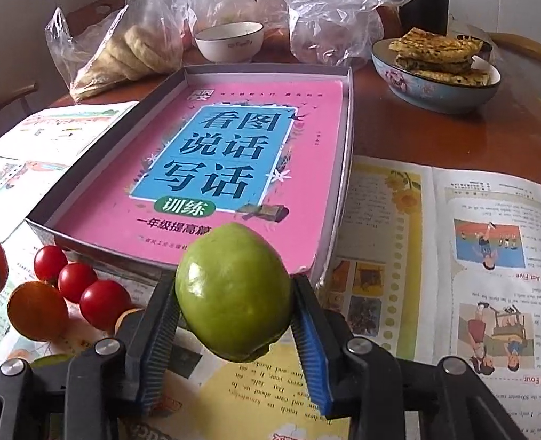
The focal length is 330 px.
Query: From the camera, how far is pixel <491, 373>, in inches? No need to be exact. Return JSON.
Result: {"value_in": 6}
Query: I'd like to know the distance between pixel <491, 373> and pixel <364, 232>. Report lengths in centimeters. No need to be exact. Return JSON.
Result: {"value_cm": 13}
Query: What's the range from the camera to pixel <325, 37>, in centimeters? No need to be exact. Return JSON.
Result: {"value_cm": 41}
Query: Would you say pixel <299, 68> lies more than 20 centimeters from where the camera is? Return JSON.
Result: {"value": true}
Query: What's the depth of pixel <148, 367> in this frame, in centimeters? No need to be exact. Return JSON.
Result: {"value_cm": 7}
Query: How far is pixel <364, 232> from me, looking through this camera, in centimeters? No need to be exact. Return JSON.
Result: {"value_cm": 23}
